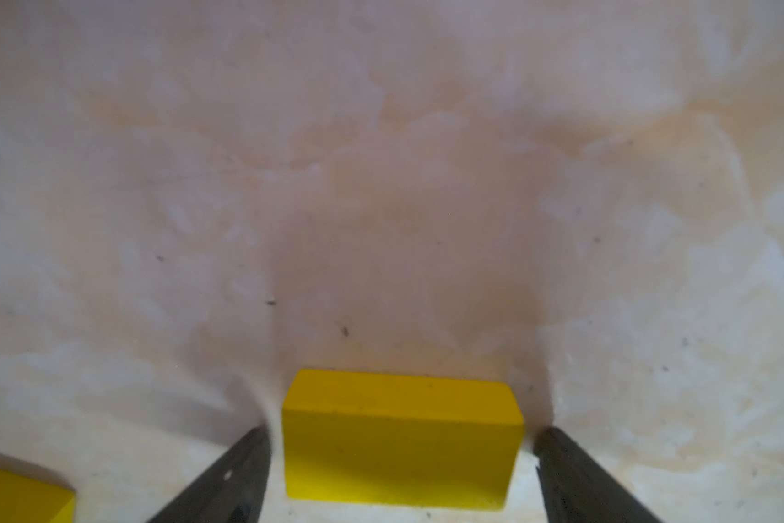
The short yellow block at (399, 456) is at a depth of 8.0 centimetres.
